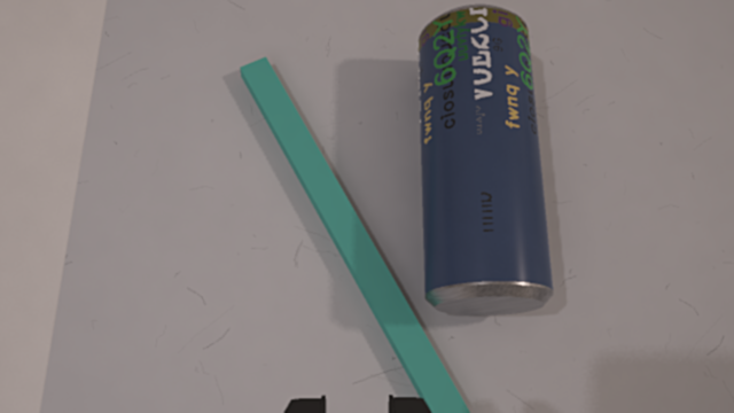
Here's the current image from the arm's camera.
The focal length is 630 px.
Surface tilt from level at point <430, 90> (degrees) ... 67
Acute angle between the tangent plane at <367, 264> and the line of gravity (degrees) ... 90
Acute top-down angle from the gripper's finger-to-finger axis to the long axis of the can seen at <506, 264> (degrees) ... 89
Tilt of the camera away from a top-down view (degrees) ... 20
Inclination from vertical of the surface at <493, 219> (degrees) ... 81
